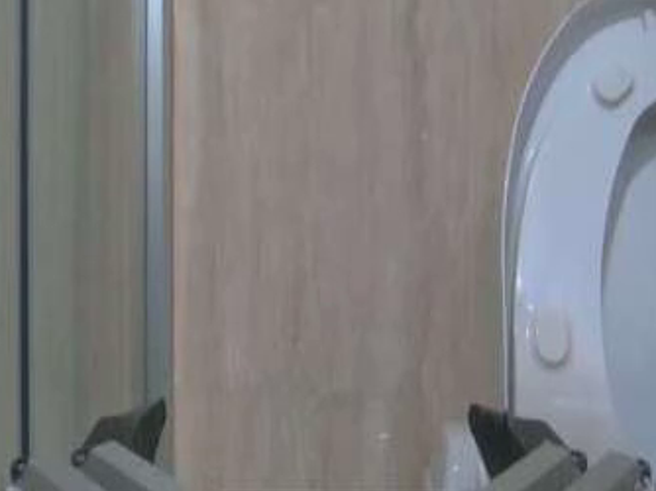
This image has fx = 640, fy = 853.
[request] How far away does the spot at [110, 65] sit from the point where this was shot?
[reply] 77.5 cm
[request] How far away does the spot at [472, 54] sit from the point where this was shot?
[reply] 90.7 cm
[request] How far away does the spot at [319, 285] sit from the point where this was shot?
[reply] 90.9 cm
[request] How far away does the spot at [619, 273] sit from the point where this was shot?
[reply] 62.6 cm
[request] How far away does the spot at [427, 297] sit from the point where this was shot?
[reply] 90.3 cm
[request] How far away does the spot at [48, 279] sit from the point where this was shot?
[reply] 58.5 cm
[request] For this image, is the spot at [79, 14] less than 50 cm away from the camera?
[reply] nope
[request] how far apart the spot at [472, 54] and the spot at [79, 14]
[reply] 52.9 cm
